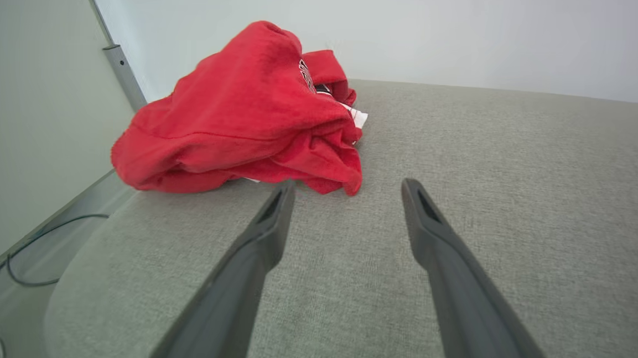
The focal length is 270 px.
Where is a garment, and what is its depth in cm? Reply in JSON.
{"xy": [238, 113], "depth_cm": 17.2}
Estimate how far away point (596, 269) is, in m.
0.162
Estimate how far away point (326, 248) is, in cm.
19.2
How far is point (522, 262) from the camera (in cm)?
17.1
